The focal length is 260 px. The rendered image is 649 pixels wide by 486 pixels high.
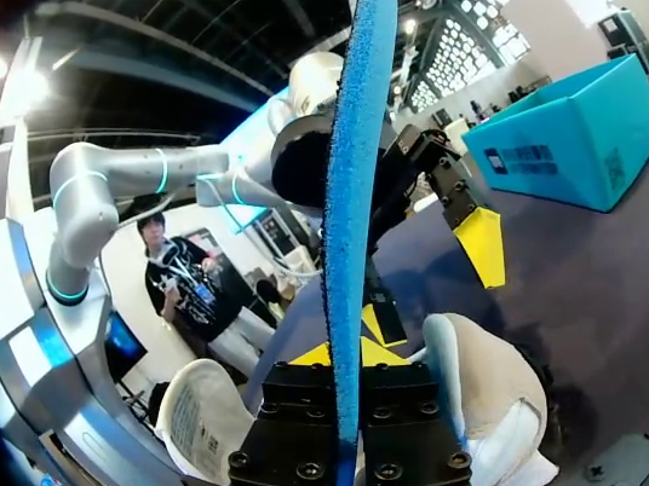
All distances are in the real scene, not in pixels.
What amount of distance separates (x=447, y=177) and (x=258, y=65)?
5.992 meters

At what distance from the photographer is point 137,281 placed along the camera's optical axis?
2.383 metres

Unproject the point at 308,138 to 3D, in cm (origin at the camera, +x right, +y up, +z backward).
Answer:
(-1.2, 6.8, -15.7)

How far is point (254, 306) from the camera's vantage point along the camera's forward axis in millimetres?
2936

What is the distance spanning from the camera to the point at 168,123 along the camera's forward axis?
3816mm

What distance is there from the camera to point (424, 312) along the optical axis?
29.8cm

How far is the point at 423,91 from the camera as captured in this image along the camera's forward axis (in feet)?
20.232

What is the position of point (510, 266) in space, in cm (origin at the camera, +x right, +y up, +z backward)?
(21.8, -2.8, -24.2)

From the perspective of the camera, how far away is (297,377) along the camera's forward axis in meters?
0.079

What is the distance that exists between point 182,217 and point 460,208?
12.120ft

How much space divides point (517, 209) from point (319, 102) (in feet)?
1.151

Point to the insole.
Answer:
[352,166]

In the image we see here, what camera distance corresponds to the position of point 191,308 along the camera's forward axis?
1.453 metres

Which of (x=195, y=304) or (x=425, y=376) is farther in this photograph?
(x=195, y=304)

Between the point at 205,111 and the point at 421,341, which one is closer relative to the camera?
the point at 421,341

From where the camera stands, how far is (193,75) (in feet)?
11.202

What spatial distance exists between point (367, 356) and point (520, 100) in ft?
2.249

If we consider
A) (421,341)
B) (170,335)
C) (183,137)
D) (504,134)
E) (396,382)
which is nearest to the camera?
(396,382)
